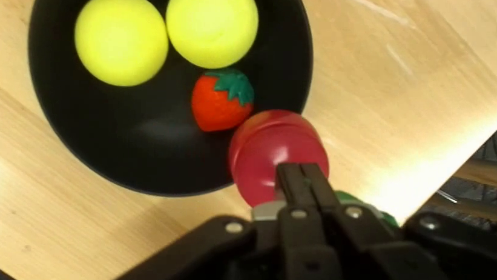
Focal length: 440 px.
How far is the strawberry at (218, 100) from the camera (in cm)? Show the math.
Real span ≈ 4.4 cm
Edges: (191, 104), (254, 95)
Span in the image = √((254 - 191)² + (104 - 95)²) = 64 px
Distance from the camera = focal length · real span / span in the image = 440 · 4.4 / 64 = 30.3 cm
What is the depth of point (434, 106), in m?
0.358
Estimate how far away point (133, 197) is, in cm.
35.4
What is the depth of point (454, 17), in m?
0.347
